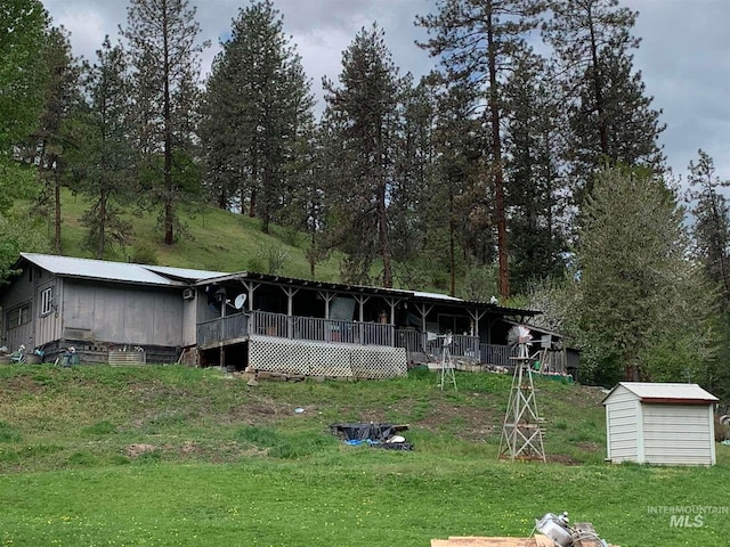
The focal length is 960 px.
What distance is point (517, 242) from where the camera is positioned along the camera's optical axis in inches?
2189

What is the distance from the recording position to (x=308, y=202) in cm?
6103

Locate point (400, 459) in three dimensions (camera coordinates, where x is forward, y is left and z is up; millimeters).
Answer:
(19500, -729, -3786)

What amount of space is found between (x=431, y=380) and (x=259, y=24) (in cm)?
4357

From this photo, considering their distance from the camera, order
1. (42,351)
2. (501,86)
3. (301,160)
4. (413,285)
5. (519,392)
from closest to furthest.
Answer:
(519,392), (42,351), (501,86), (413,285), (301,160)

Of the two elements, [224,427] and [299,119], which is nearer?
[224,427]

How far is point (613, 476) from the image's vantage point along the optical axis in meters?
17.8

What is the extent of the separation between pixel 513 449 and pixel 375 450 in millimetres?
2959

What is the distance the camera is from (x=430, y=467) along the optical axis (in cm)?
1812

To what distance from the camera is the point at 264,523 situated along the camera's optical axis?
13.6 metres

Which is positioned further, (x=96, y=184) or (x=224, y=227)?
(x=224, y=227)

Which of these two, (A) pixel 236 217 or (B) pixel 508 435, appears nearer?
(B) pixel 508 435

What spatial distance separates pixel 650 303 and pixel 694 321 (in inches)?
107

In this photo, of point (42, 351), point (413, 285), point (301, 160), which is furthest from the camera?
point (301, 160)

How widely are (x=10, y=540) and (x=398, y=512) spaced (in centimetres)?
574

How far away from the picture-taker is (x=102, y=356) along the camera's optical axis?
3244cm

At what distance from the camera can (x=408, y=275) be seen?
1836 inches

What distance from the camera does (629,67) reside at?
4850 centimetres

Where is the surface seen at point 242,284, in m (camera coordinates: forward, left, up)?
(33.03, 4.22, -0.37)

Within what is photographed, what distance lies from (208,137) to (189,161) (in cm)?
414

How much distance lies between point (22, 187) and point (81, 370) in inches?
289

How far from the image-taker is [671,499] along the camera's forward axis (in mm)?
16172

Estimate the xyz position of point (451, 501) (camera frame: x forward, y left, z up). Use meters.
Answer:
(15.73, -1.41, -3.74)
